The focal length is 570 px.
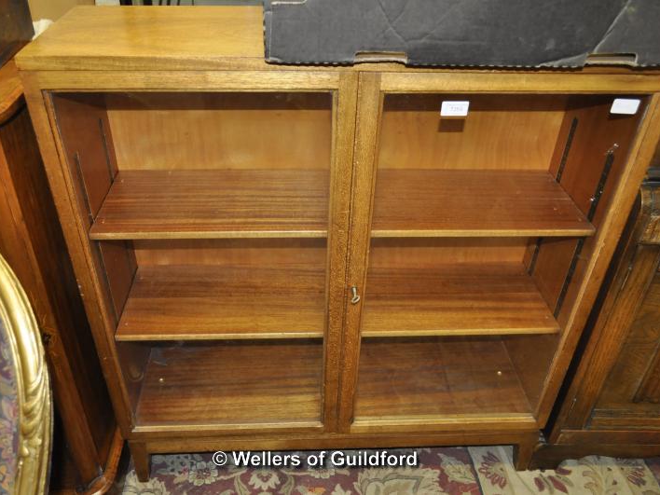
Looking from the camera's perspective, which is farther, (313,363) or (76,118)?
(313,363)

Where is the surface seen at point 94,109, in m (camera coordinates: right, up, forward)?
(-0.45, 0.26, 1.07)

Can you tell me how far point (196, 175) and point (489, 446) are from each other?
1054mm

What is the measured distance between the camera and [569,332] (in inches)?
48.5

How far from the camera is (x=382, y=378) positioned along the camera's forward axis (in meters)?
1.47

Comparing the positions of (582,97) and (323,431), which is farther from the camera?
(323,431)

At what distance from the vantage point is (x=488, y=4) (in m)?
0.77

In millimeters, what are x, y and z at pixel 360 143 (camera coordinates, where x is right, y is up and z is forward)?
(50, 172, 939)

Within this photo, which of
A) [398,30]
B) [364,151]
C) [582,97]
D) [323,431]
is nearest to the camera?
[398,30]

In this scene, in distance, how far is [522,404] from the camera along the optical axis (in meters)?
1.42

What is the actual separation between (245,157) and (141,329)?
17.0 inches

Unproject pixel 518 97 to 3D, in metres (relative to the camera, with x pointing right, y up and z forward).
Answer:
(0.38, 0.30, 1.17)

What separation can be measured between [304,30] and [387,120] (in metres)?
0.32

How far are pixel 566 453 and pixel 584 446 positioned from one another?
5 cm

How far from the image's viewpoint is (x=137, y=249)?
1350mm

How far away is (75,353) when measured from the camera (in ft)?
3.88

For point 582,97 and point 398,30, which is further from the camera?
point 582,97

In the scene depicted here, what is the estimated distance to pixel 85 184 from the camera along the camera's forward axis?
1.02m

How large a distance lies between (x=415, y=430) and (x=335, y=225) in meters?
0.63

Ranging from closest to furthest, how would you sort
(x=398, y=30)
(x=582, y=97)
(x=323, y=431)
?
(x=398, y=30), (x=582, y=97), (x=323, y=431)

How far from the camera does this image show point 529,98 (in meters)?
1.17

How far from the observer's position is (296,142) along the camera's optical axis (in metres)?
1.15

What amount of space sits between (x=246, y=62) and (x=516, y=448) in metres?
1.19
